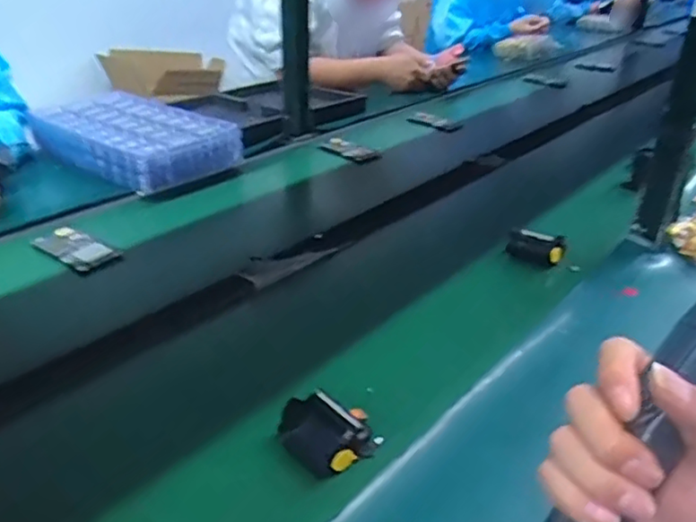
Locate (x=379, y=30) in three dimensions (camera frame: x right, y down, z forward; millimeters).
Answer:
(92, -664, 1750)

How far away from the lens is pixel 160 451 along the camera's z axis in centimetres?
79.8

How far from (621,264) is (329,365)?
17.09 inches

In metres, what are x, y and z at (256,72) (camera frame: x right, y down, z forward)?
(-0.245, -0.509, 1.640)

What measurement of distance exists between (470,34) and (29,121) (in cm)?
162.4

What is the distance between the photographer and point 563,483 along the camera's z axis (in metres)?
0.300

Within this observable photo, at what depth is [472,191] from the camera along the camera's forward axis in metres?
1.256

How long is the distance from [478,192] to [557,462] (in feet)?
3.234

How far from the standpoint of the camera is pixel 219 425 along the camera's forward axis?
2.704 feet

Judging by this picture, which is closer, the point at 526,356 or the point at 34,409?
the point at 526,356

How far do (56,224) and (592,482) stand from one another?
2.826 ft

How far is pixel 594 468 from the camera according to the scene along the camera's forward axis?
29.0 cm

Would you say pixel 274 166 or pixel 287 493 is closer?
pixel 287 493

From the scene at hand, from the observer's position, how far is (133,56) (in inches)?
94.57

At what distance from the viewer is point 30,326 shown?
74.2 centimetres

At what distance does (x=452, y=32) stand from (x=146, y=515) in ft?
6.867

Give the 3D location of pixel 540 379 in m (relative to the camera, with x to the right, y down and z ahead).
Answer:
(0.199, 0.123, 0.629)

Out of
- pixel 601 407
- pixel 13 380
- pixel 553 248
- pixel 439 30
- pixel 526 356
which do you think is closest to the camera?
pixel 601 407

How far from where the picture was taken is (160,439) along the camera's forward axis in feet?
2.624

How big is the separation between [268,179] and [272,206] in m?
0.056

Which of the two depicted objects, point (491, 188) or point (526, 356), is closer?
point (526, 356)

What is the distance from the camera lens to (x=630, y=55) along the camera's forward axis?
2451 millimetres

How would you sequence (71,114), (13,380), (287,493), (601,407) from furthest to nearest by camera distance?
(71,114), (13,380), (287,493), (601,407)
